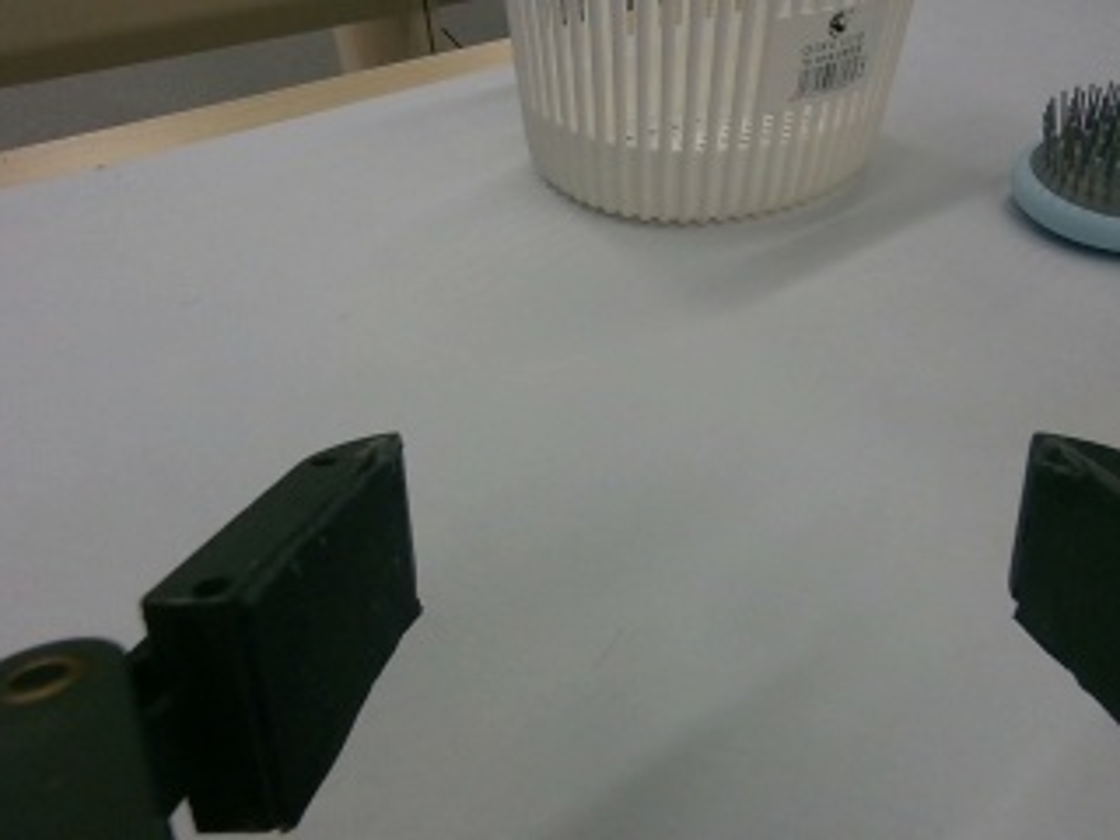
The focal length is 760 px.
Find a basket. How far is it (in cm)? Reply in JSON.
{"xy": [701, 103], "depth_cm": 25.7}
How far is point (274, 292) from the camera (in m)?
0.26
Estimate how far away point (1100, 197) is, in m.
0.28
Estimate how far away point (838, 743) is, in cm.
15.4
